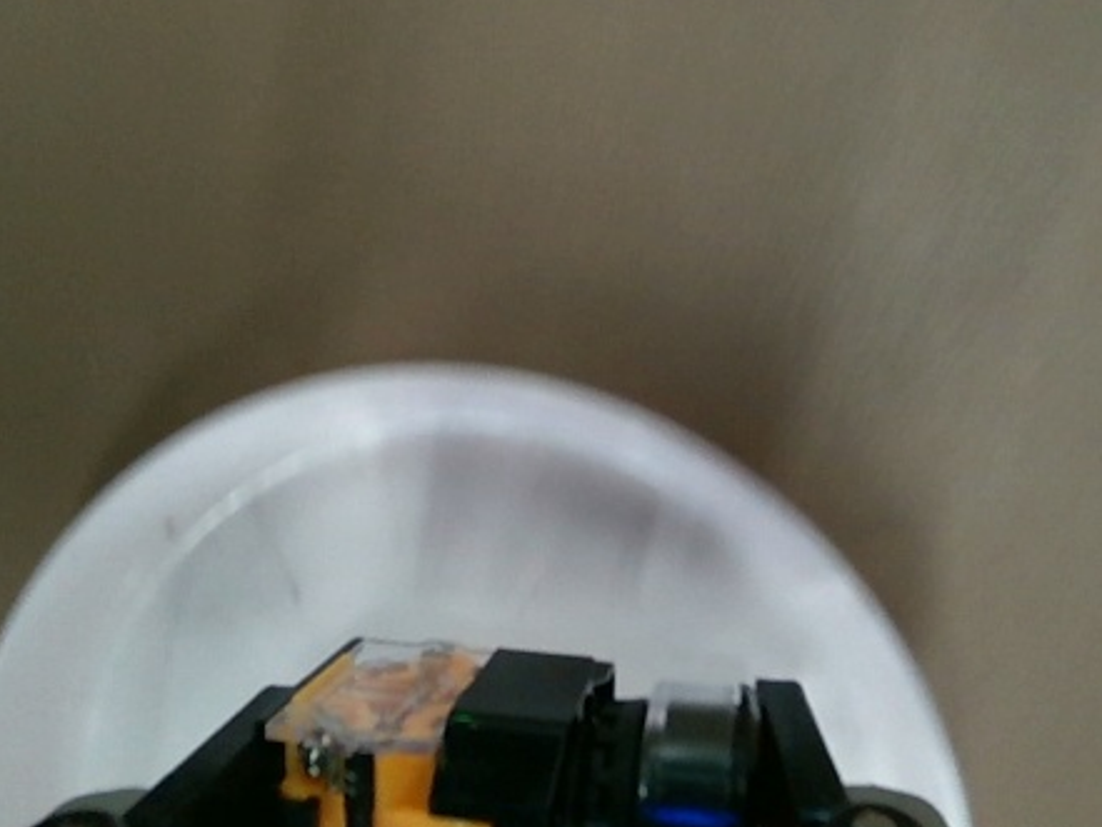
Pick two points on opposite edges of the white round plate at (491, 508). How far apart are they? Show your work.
True size ≈ 16.0 cm
Edges: (10, 615), (874, 603)
Size in pixels = √((874 − 10)² + (615 − 603)²) = 864 px
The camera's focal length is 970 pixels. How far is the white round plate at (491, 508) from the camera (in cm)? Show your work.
Distance from the camera = focal length × true size / size in pixels = 970 × 16.0 / 864 = 18.0 cm
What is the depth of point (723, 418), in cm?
18.2
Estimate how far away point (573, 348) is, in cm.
18.5
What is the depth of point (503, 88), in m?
0.186
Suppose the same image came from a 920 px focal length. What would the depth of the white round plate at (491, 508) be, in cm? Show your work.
Distance from the camera = focal length × true size / size in pixels = 920 × 16.0 / 864 = 17.0 cm
